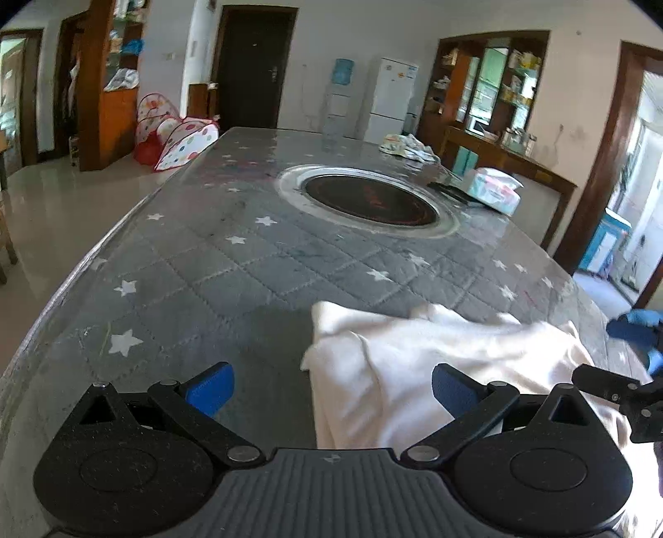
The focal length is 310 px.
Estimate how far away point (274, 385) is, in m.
0.180
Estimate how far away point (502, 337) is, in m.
0.223
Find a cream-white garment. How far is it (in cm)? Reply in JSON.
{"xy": [369, 365], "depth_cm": 17.9}
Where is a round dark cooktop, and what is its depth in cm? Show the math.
Position in the image: (376, 200)
Edge pixels: (306, 182), (436, 217)
Apparent size = √((436 − 306)² + (217 − 182)²) = 135 px
True size ≈ 22.7 cm
Depth = focal length × true size / apparent size = 310 × 22.7 / 135 = 52.1 cm
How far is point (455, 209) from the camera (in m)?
0.544
